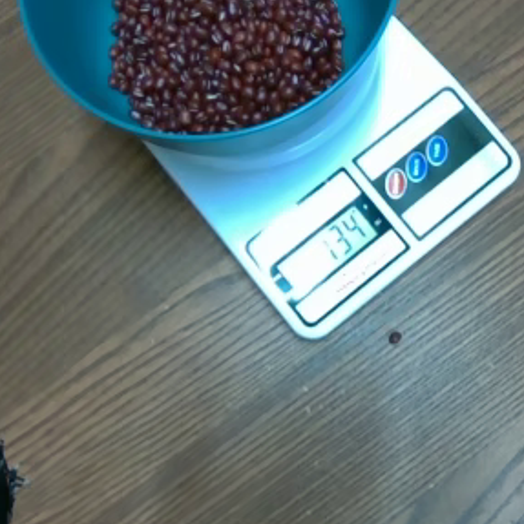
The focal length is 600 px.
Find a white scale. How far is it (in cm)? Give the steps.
Pixel: (340, 205)
Endpoints: (228, 246), (447, 72)
Span in the image = √((447 - 228)² + (246 - 72)²) = 280 px
Real span ≈ 15.0 cm
Distance = focal length · real span / span in the image = 600 · 15.0 / 280 = 32.1 cm
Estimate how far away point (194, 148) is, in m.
0.270
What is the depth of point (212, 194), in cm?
31.3
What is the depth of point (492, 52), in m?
0.344
